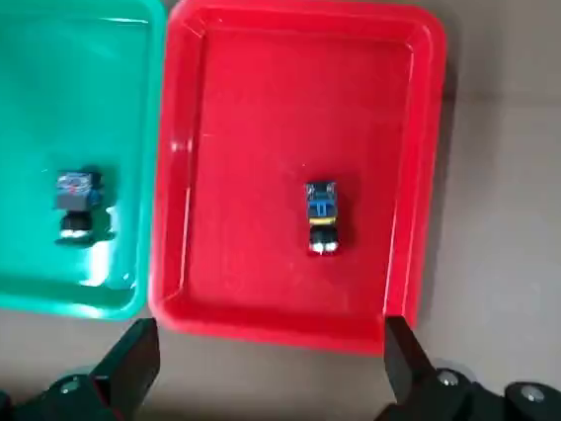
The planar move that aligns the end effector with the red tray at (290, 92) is 0.1 inches right and 4.8 inches up.
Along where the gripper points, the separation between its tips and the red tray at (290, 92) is 9.8 inches.
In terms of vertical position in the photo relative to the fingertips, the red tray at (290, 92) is further up.
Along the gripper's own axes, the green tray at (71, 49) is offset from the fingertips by 9.0 inches left, 6.6 inches up and 10.4 inches forward.
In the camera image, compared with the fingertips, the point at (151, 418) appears lower.
